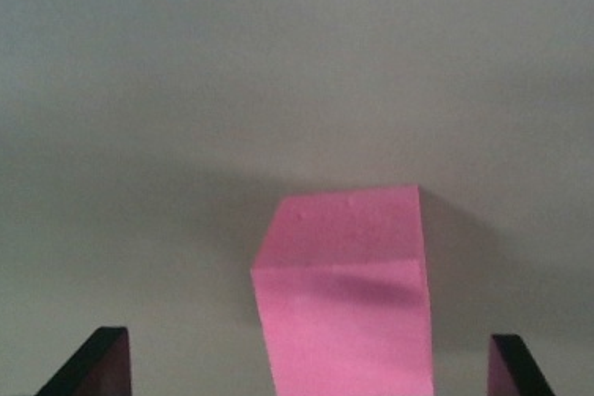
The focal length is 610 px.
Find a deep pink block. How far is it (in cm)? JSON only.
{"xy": [337, 268], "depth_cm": 20.7}
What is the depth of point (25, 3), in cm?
25.1
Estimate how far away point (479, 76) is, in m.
0.240
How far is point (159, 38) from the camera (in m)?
0.250
